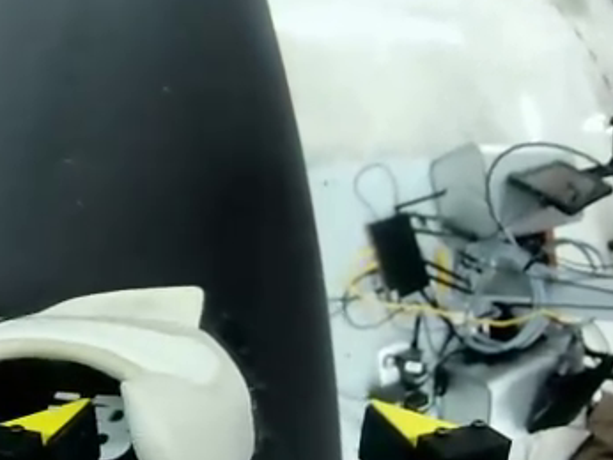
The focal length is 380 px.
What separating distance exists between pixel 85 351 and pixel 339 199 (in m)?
0.854

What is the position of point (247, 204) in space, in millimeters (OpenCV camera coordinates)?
(-30, -13, 188)

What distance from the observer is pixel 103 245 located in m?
0.166

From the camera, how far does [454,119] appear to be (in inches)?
45.38

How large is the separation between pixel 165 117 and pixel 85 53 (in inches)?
2.67

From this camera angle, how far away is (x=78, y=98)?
169 millimetres

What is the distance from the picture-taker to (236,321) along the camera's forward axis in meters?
0.181

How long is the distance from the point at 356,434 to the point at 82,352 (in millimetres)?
947

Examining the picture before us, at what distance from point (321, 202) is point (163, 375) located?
2.741 ft

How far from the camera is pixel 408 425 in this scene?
0.085m

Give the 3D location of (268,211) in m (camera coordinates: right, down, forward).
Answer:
(-0.019, -0.010, 0.191)

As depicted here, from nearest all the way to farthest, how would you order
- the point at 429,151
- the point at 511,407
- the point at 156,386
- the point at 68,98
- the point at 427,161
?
the point at 156,386, the point at 68,98, the point at 511,407, the point at 427,161, the point at 429,151

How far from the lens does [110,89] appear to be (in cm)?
17.5

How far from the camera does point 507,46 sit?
1.320 meters

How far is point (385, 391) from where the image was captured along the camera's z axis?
0.858 metres

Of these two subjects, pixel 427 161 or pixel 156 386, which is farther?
pixel 427 161

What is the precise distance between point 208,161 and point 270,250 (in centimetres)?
5.5

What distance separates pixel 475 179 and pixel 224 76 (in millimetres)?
725

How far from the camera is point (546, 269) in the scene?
2.472ft

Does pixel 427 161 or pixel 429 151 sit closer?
pixel 427 161

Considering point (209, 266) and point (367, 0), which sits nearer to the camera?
point (209, 266)

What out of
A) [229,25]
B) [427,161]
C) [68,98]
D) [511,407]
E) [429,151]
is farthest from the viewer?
[429,151]

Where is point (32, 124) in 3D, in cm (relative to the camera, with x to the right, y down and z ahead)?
(-14.6, -6.3, 16.0)
